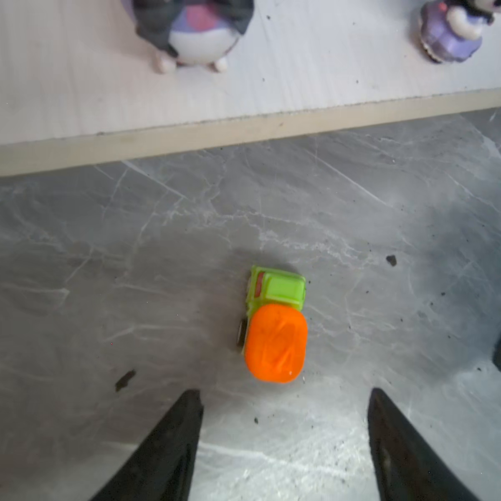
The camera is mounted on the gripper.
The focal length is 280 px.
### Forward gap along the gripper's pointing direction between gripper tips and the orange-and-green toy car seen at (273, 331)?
2.8 cm

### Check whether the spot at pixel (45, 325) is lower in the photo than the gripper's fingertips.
no

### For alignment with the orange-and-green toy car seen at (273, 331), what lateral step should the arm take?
0.3 cm left

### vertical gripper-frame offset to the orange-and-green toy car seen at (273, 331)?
0.6 cm up

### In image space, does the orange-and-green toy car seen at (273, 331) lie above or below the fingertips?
above

